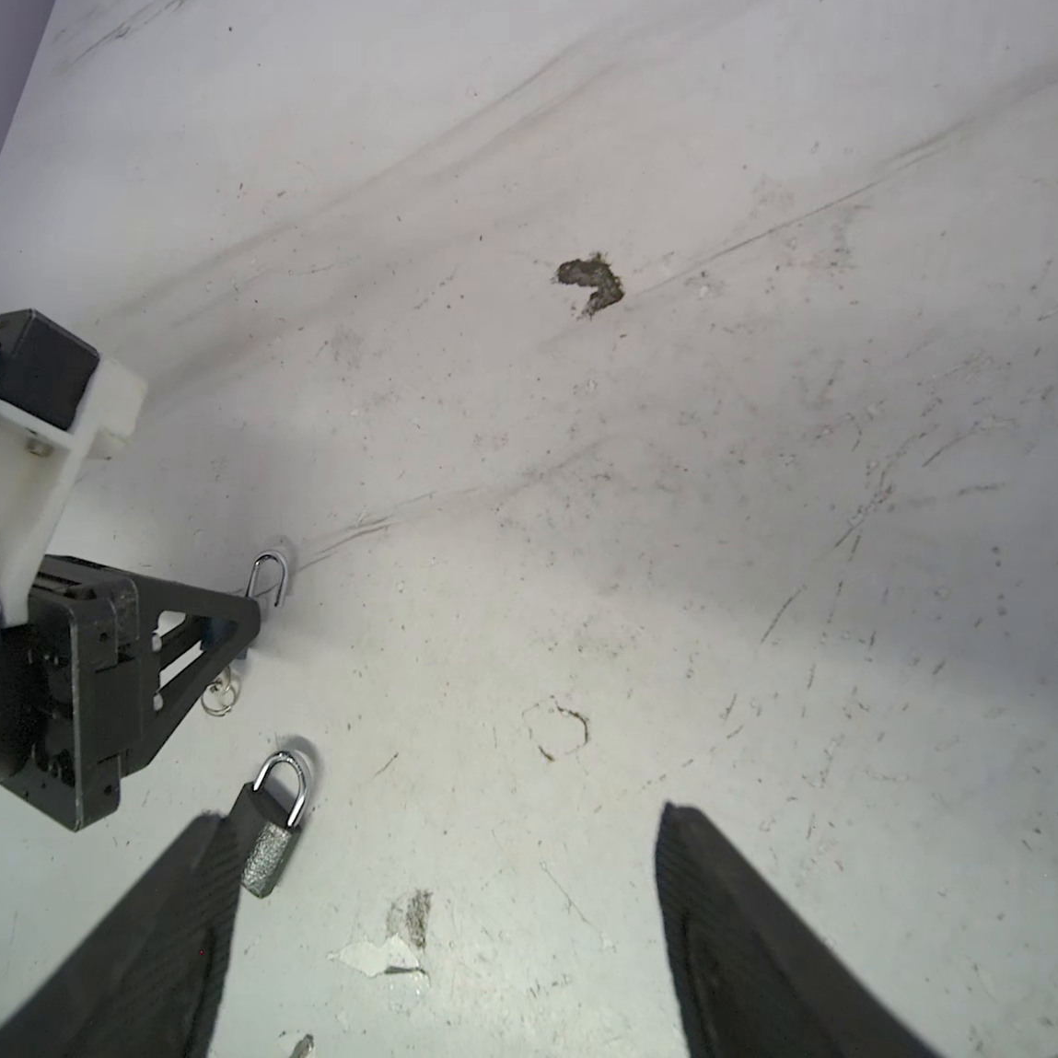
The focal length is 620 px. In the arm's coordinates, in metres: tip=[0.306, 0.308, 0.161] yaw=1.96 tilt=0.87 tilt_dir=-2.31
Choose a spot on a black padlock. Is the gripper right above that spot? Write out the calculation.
Black padlock: at (273, 830)
Going straight down, the gripper lands at: (617, 757)
Gap right in the picture ≈ -0.139 m
Gap up in the picture ≈ -0.030 m
Picture right, in the arm's axes = (cos(yaw), sin(yaw)) = (cos(1.96), sin(1.96)) = (-0.379, 0.925)
Picture up, in the arm's axes = (-sin(yaw), cos(yaw)) = (-0.925, -0.379)
Move = gap right · picture right + gap up · picture up = -0.139 · (-0.379, 0.925) + (-0.030) · (-0.925, -0.379) = (0.080, -0.117) m
Target = tip + move = (0.306, 0.308) + (0.080, -0.117) = (0.386, 0.191) m
Distance to move = √(0.080² + (-0.117)²) = 0.142 m
Lined up (within 0.02 m)? 0.142 ≥ 0.02, so no
